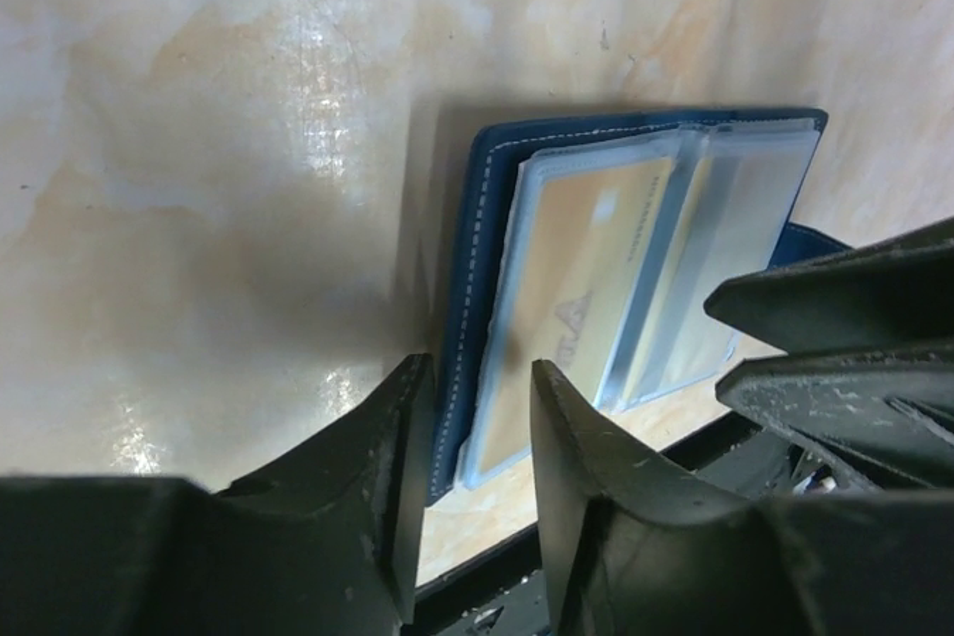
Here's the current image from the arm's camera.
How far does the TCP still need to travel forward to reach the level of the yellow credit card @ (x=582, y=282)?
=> 25 mm.
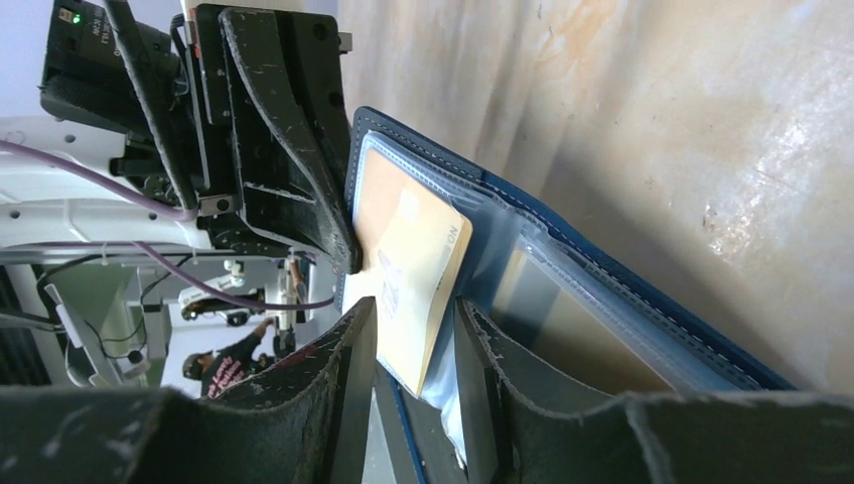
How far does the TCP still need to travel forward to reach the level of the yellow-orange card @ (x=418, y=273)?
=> 10 mm.
